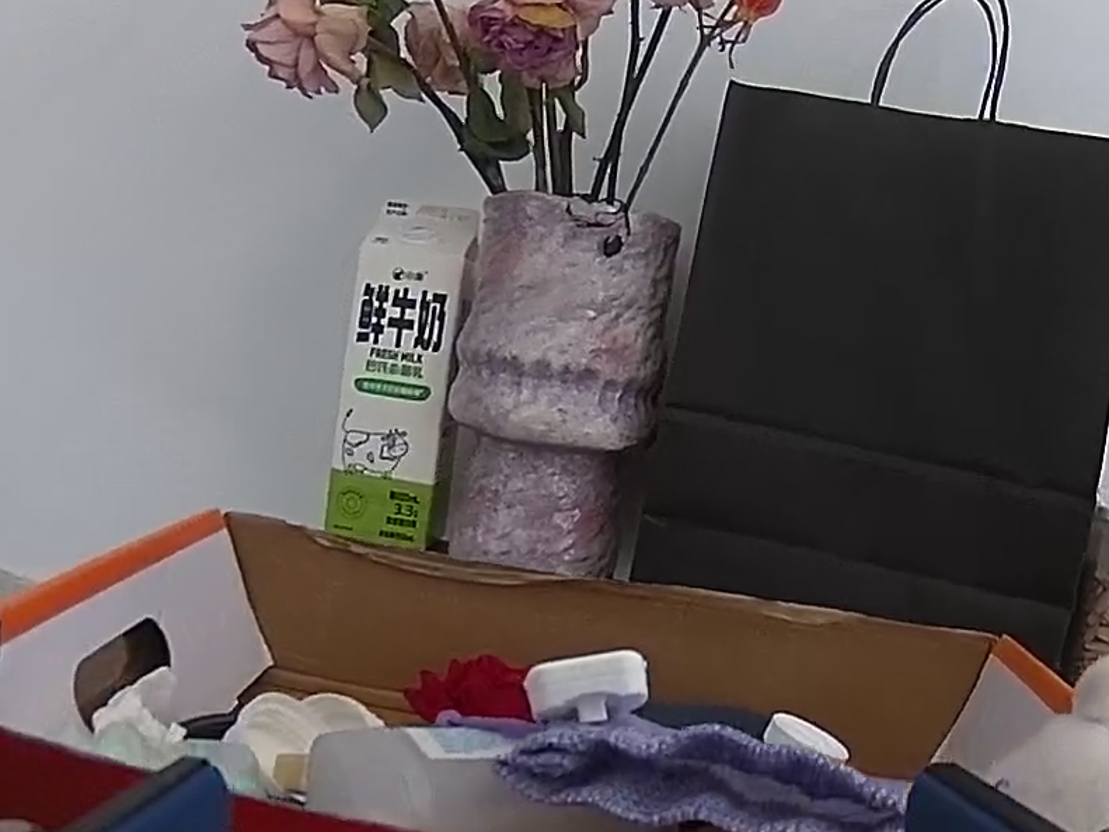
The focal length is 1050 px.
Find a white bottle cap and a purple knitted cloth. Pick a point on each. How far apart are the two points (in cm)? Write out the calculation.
White bottle cap: at (581, 683), depth ~ 22.9 cm
Purple knitted cloth: at (642, 772), depth ~ 20.8 cm
Offset across the image ~ 2.0 cm
Depth offset = 22.9 - 20.8 = 2.1 cm
Straight-line distance = sqrt(offset across the image**2 + depth offset**2) = sqrt(2.0**2 + 2.1**2) = 2.9 cm
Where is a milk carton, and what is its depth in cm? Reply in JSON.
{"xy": [394, 437], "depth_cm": 67.9}
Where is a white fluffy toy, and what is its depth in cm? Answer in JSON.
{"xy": [1102, 766], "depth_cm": 18.4}
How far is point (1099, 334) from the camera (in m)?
0.50
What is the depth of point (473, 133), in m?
0.61
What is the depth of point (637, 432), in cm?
63.1
